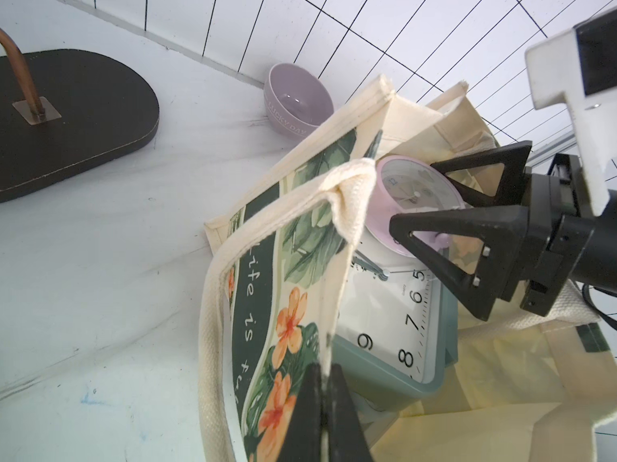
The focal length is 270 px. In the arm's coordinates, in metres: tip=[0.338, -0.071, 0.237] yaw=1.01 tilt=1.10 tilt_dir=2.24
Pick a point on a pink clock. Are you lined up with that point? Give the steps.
Pink clock: pixel (412, 188)
Spot straight below the gripper: (191, 387)
Error right in the picture ≈ 0.108 m
Error up in the picture ≈ 0.135 m
Picture right, in the arm's axes = (cos(yaw), sin(yaw)) = (cos(1.01), sin(1.01)) = (0.532, 0.847)
Picture up, in the arm's axes = (-sin(yaw), cos(yaw)) = (-0.847, 0.532)
Move = error right * picture right + error up * picture up = 0.108 * (0.532, 0.847) + 0.135 * (-0.847, 0.532) = (-0.057, 0.163) m
Target = tip + move = (0.338, -0.071) + (-0.057, 0.163) = (0.281, 0.092) m
Length of the move = sqrt((-0.057)^2 + 0.163^2) = 0.173 m
Lined up (within 0.02 m)? 0.173 >= 0.02, so no
